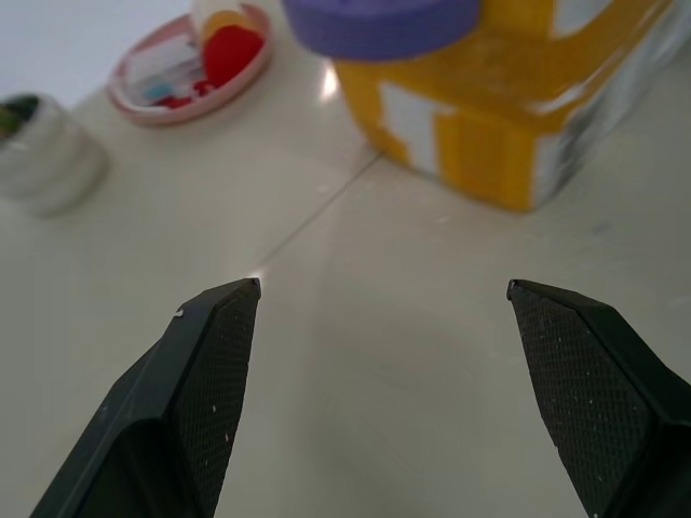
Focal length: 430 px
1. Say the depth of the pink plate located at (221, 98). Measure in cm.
43.3 cm.
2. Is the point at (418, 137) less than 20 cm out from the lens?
No.
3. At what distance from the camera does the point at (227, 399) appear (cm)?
7.6 cm.
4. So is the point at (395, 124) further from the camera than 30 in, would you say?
No.
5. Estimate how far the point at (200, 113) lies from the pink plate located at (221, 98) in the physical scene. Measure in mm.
29 mm.
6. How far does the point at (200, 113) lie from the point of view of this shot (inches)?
17.3 in.
